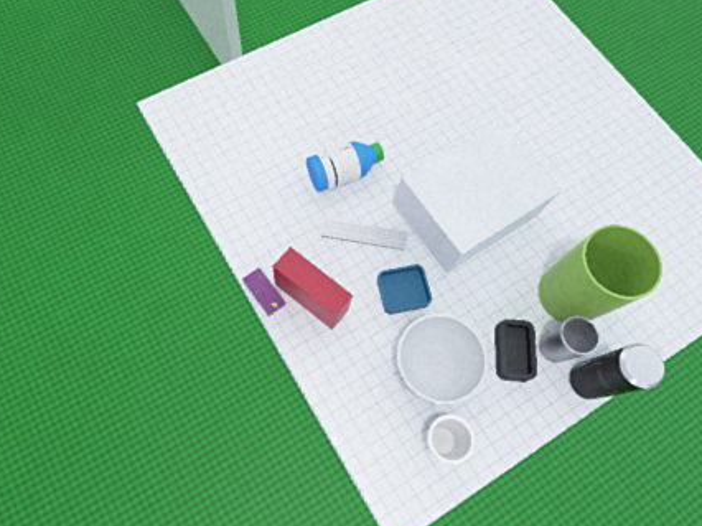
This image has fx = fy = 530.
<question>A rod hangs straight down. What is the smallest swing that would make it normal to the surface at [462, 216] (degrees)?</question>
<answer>roughly 0 deg</answer>
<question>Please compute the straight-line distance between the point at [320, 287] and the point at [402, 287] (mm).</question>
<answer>roughly 147 mm</answer>
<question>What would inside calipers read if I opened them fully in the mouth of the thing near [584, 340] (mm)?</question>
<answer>roughly 46 mm</answer>
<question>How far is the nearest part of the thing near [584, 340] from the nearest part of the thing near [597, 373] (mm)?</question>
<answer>roughly 10 mm</answer>
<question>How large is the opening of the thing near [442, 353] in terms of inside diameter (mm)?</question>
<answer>roughly 111 mm</answer>
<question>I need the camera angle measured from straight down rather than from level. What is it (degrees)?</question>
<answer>roughly 21 deg</answer>
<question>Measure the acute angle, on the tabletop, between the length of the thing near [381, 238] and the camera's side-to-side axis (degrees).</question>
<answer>roughly 8 deg</answer>
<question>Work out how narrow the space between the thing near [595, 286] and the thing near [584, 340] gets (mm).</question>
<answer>roughly 12 mm</answer>
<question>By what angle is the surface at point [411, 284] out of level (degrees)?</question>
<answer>roughly 0 deg</answer>
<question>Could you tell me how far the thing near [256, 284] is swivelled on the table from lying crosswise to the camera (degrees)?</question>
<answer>roughly 52 deg</answer>
